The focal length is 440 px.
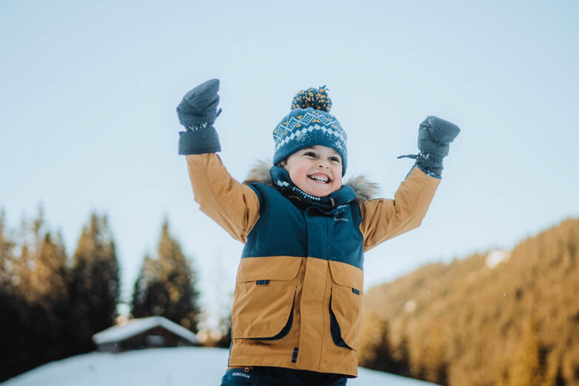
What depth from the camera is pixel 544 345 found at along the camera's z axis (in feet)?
107

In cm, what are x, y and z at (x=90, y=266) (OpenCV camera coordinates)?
(-1238, 459, 2768)

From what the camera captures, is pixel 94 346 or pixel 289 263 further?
pixel 94 346

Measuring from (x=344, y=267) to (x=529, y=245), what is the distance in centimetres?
6625

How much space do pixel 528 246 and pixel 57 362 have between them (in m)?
57.4

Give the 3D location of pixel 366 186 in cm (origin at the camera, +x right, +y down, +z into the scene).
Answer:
(43, -4, 244)

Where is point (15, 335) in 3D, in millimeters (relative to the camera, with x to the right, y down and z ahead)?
(-14394, 7489, 23418)

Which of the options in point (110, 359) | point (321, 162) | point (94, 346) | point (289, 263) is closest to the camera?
point (289, 263)

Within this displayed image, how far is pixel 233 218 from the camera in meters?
1.99

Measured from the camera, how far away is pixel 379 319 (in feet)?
94.6

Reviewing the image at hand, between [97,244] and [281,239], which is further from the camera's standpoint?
[97,244]

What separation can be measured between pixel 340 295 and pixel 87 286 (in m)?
28.4

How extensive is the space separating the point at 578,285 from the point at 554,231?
42.8 feet

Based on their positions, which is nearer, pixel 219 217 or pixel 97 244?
pixel 219 217

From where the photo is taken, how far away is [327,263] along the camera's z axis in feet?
6.42

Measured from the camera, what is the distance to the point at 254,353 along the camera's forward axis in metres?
1.81

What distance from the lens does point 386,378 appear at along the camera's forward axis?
1397 cm

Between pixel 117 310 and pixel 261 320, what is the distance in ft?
97.2

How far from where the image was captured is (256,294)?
1.89 m

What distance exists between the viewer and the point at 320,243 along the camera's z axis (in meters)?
1.98

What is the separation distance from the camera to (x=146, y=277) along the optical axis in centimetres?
2771

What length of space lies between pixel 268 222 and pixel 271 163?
0.59m

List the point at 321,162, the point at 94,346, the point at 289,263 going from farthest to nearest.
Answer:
the point at 94,346
the point at 321,162
the point at 289,263
